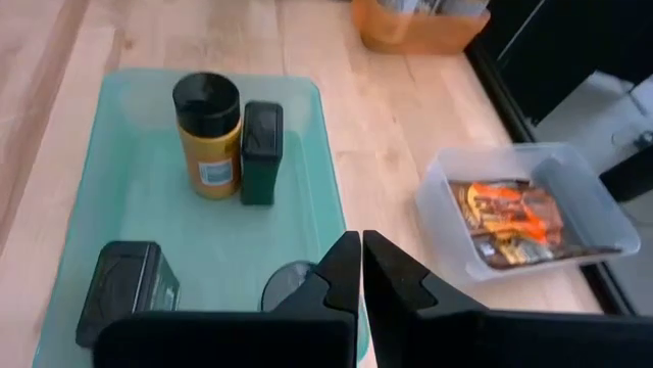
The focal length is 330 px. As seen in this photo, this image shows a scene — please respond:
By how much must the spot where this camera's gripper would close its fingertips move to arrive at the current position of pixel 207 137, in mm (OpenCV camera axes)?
(-97, -53, 125)

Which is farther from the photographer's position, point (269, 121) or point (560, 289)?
point (560, 289)

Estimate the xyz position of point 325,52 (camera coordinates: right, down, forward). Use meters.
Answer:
(-0.004, -0.185, 0.459)

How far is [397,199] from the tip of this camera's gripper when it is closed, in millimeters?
254

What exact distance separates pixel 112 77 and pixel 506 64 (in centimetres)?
162.8

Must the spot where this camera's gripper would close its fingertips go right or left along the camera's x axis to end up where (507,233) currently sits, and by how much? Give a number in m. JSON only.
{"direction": "right", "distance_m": 0.163}

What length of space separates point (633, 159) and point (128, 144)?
1620 millimetres

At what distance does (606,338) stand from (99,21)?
51.9 cm

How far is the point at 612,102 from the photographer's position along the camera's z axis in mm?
2253

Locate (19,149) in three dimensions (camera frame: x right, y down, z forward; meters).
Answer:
(-0.276, -0.032, 0.292)

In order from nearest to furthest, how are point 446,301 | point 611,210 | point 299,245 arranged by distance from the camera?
point 446,301, point 299,245, point 611,210

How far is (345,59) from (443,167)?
0.218 m

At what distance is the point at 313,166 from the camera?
0.317m

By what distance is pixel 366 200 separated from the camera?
346 mm

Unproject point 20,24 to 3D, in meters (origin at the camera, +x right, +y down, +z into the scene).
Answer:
(-0.343, -0.180, 0.366)

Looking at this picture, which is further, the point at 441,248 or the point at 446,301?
the point at 441,248

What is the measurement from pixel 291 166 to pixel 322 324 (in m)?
0.315

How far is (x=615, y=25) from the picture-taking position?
133.7 cm

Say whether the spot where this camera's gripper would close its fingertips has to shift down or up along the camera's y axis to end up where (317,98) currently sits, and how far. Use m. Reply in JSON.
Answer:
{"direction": "up", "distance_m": 0.101}

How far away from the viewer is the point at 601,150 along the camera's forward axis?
1940 millimetres

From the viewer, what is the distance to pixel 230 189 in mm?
302

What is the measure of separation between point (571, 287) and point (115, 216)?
449 mm

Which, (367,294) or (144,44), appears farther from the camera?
(144,44)

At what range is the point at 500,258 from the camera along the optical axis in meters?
0.288

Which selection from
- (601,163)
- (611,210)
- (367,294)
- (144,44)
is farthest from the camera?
(601,163)

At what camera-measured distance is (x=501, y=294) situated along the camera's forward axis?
32.2cm

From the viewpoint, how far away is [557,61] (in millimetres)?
1487
